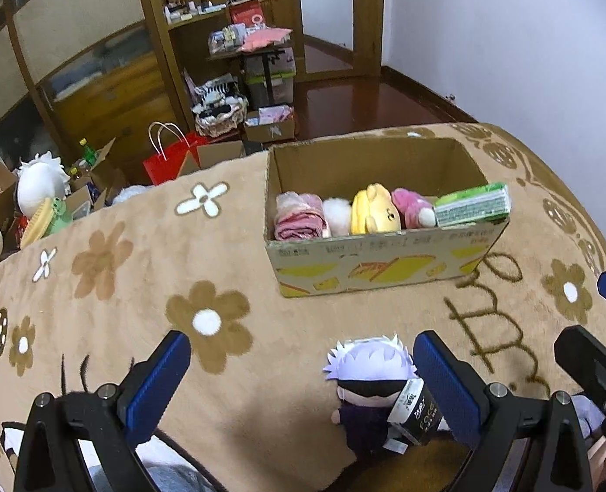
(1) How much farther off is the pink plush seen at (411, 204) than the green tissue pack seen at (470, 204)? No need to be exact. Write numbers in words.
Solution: eight centimetres
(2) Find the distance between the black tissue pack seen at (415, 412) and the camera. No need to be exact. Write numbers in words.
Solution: eighteen centimetres
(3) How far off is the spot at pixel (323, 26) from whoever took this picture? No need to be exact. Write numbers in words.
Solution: one hundred fifty centimetres
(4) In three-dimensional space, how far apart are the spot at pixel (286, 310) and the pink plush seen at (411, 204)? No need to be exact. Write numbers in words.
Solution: nineteen centimetres
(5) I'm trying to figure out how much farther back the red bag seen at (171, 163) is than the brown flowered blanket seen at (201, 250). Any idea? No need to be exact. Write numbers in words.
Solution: forty-three centimetres
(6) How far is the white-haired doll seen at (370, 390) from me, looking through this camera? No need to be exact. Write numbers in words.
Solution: twenty centimetres
